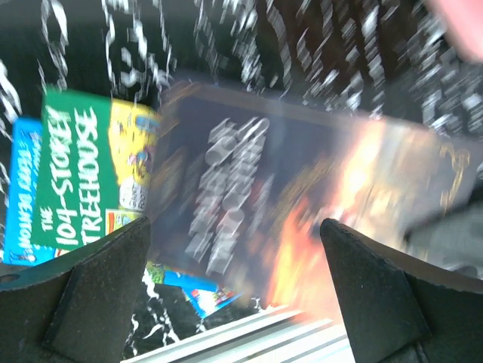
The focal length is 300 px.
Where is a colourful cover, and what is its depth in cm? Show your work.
Location: (266, 197)
Opposite edges: (290, 303), (325, 113)
Size in the image = √((325 − 290)² + (303 − 113)²) = 193 px
Actual size ≈ 13.5 cm
Distance from the camera = focal length × actual size / size in the image = 300 × 13.5 / 193 = 21.0 cm
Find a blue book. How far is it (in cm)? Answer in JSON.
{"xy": [19, 251], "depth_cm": 25.6}
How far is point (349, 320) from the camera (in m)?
0.12
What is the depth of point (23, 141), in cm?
24.4
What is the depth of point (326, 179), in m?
0.20
